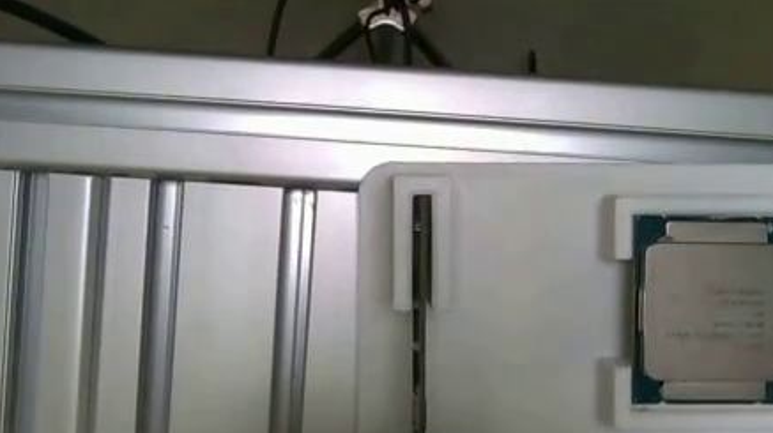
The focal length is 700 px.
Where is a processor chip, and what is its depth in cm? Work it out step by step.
Position in the image: (713, 343)
Edge pixels: (714, 218), (714, 402)
Size in pixels = 402 - 218 = 184 px
Real size ≈ 5.1 cm
Depth = focal length * real size / size in pixels = 700 * 5.1 / 184 = 19.4 cm
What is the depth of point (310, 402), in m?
0.21
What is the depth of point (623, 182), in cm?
20.3
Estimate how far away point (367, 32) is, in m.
0.69
